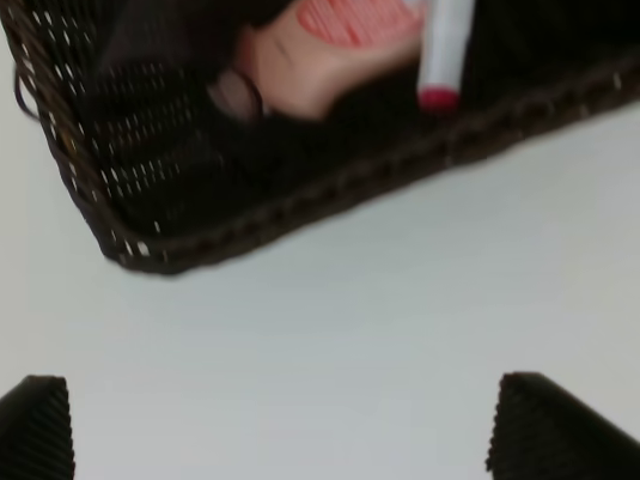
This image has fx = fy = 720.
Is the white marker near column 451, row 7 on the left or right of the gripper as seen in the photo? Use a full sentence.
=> Relative to the gripper, the white marker near column 451, row 7 is on the right.
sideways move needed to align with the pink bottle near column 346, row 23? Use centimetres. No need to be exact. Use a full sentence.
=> The off-center distance of the pink bottle near column 346, row 23 from the gripper centerline is 3 cm to the right.
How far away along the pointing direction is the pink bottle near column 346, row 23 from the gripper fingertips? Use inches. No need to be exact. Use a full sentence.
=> The forward offset of the pink bottle near column 346, row 23 from the gripper's fingertips along the gripper's pointing direction is 8 in.
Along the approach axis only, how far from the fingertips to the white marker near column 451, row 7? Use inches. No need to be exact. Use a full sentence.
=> Counting only the direction the gripper points, the white marker near column 451, row 7 is ahead of the jaw tips by 7 in.
